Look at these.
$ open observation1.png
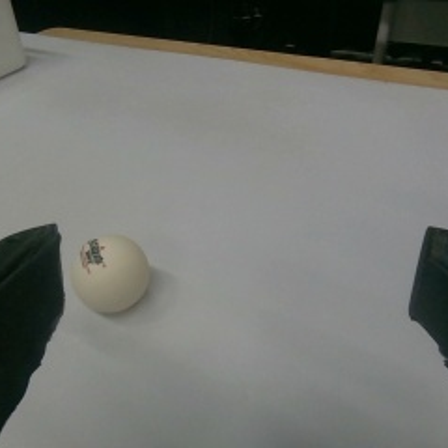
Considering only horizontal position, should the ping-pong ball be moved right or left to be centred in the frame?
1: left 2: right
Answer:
2: right
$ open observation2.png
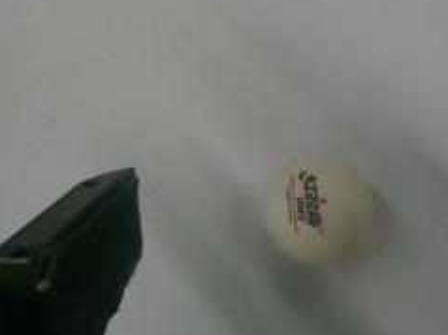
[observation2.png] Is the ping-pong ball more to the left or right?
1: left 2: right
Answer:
2: right
